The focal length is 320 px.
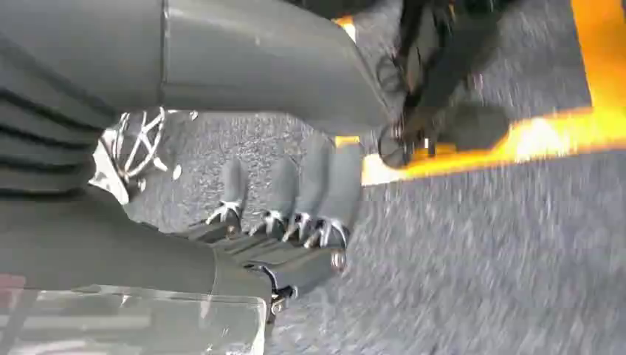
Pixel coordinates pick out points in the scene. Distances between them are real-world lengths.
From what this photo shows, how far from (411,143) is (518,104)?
20.1 cm

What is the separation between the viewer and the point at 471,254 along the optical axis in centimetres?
57.2

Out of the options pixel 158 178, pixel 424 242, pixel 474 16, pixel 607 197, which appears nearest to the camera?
pixel 474 16

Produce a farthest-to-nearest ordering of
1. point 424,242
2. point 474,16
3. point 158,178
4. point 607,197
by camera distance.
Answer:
1. point 158,178
2. point 424,242
3. point 607,197
4. point 474,16

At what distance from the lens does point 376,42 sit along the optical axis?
0.809m

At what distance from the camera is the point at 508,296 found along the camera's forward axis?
0.529 metres

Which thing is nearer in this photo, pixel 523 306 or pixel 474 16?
pixel 474 16

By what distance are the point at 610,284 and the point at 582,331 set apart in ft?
0.266

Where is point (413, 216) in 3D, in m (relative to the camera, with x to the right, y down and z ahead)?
(0.203, 0.074, 0.645)

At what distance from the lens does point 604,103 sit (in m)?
0.512

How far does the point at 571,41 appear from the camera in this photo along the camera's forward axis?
1.816 ft

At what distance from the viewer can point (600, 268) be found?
0.474 m

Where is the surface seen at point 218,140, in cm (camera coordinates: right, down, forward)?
(-32.2, -13.4, 108.6)

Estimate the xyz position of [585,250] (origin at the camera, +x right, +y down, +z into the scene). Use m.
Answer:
(0.419, 0.109, 0.487)

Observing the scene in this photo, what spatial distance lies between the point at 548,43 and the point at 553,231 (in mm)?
338

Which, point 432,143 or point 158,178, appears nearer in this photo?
point 432,143

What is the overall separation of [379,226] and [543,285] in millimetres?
294

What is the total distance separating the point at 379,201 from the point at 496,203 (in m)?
0.222

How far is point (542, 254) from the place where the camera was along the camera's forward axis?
0.515 meters

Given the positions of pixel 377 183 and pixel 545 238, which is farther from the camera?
pixel 377 183

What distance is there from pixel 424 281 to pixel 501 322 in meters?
0.138

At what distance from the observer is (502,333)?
0.523m

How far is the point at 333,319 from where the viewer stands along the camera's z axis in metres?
0.691
